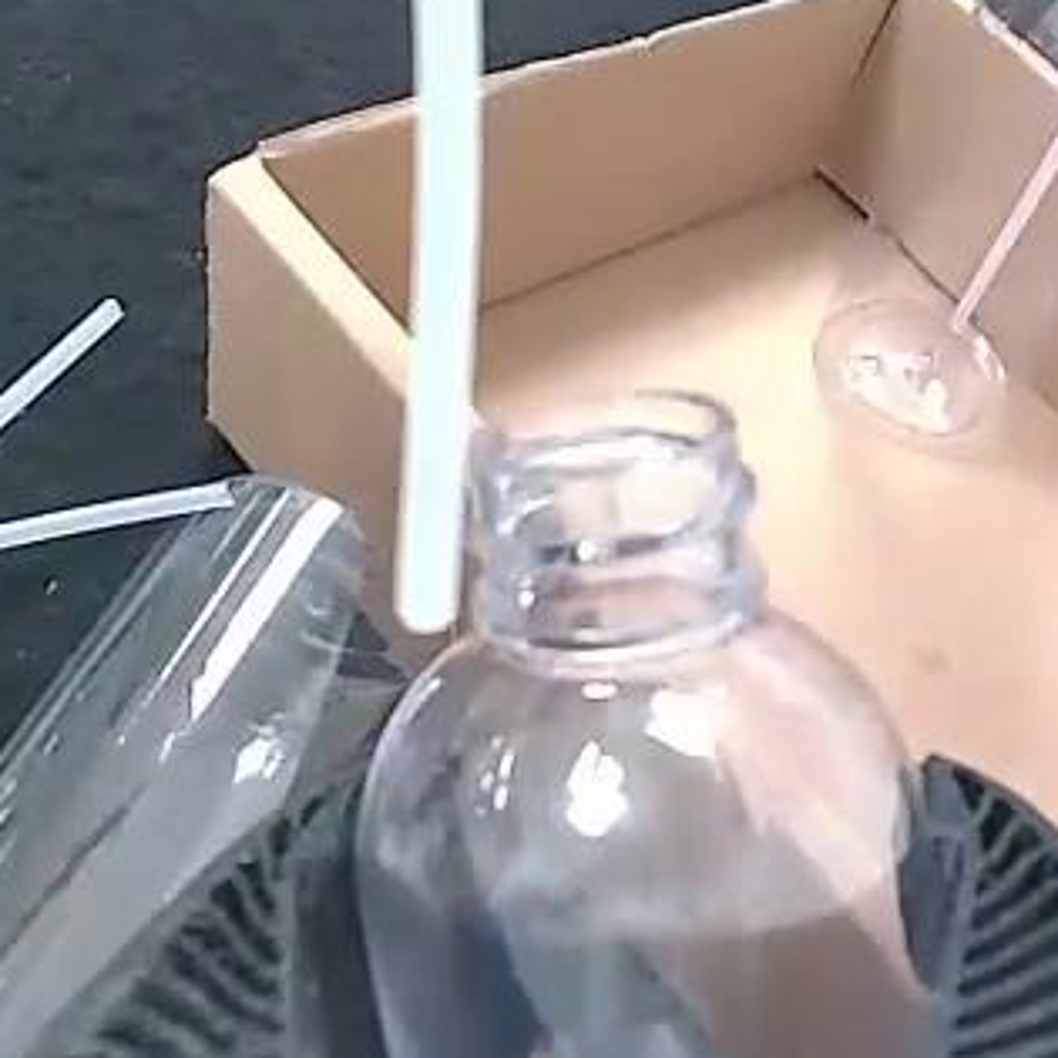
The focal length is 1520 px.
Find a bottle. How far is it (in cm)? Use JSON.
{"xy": [636, 838], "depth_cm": 10.1}
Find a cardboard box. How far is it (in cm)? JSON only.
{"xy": [696, 179], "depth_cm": 28.7}
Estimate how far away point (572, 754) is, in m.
0.10
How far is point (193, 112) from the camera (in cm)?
27.0
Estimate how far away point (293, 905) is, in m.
0.10
